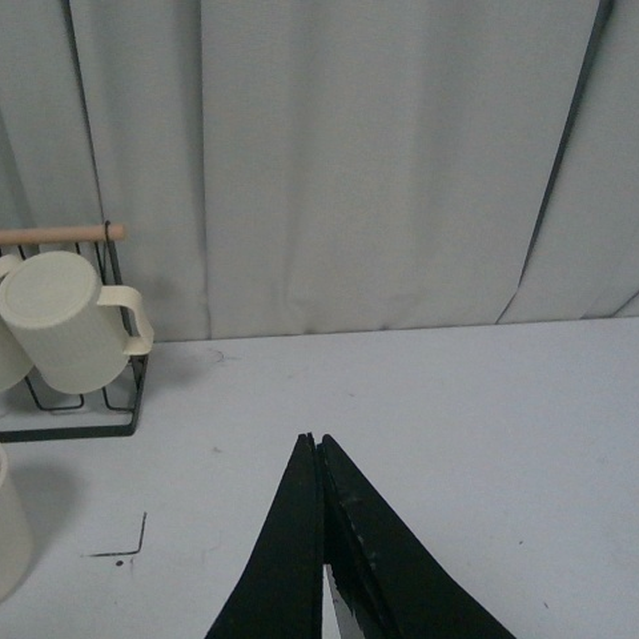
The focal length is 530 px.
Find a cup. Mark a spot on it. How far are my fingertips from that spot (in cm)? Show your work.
Where the fingertips would meet: pixel (292, 445), depth ≈ 10.0 cm
Cup: pixel (59, 312), depth ≈ 37.5 cm
Forward = object depth − fingertip depth = 37.5 − 10.0 = 27.5 cm
Right of the fingertips ≈ -14.4 cm
Down from the fingertips ≈ -3.2 cm
Total distance = √(forward² + right² + down²) = √(27.5² + (-14.4)² + (-3.2)²) = 31.2 cm
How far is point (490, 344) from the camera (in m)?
0.582
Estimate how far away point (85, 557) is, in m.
0.375
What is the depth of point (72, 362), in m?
0.407
